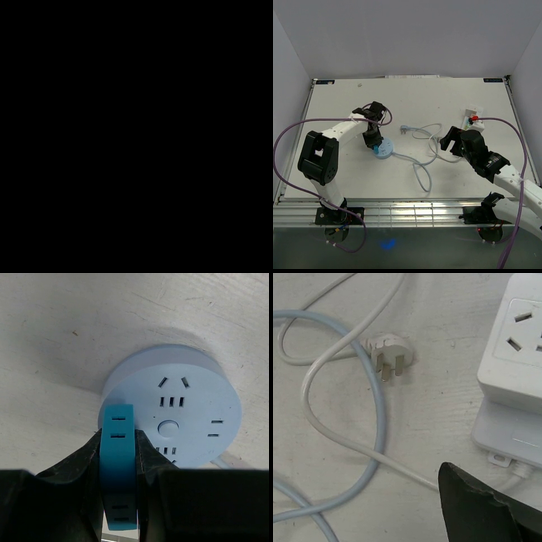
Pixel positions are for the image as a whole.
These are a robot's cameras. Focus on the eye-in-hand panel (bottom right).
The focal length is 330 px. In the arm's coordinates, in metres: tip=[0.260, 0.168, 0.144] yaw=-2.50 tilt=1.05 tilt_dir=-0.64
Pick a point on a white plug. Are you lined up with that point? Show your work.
White plug: at (384, 356)
Going straight down, the gripper lands at: (428, 467)
Error right in the picture ≈ -0.027 m
Error up in the picture ≈ 0.089 m
Picture right, in the arm's axes = (cos(yaw), sin(yaw)) = (cos(-2.50), sin(-2.50)) = (-0.801, -0.598)
Picture up, in the arm's axes = (-sin(yaw), cos(yaw)) = (0.598, -0.801)
Move = error right × picture right + error up × picture up = -0.027 × (-0.801, -0.598) + 0.089 × (0.598, -0.801) = (0.075, -0.055) m
Target = tip + move = (0.260, 0.168) + (0.075, -0.055) = (0.335, 0.113) m
Distance to move = √(0.075² + (-0.055)²) = 0.093 m
Lined up (within 0.02 m)? 0.093 ≥ 0.02, so no
